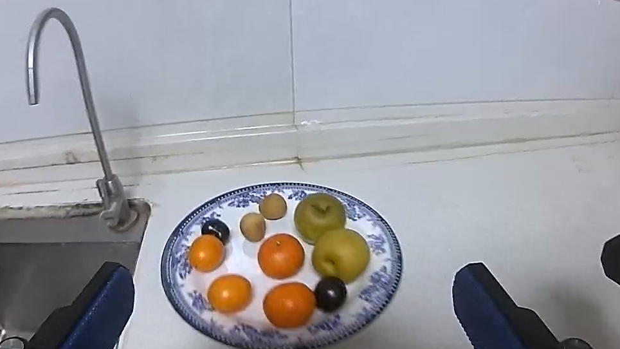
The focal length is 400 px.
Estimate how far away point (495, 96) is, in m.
0.529
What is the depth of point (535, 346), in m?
0.066
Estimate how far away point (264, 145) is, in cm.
50.7
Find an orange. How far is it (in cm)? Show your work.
Location: (282, 255)
Opposite edges: (259, 263), (304, 248)
Size in pixels = sqrt((304 - 259)**2 + (263 - 248)**2) = 47 px
Actual size ~ 4.1 cm
Depth = focal length * actual size / size in pixels = 400 * 4.1 / 47 = 34.9 cm
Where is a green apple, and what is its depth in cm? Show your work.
Location: (338, 252)
Opposite edges: (314, 246), (368, 261)
Size in pixels = sqrt((368 - 314)**2 + (261 - 246)**2) = 56 px
Actual size ~ 4.7 cm
Depth = focal length * actual size / size in pixels = 400 * 4.7 / 56 = 33.6 cm
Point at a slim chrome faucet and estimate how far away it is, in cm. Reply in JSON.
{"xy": [117, 212], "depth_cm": 40.4}
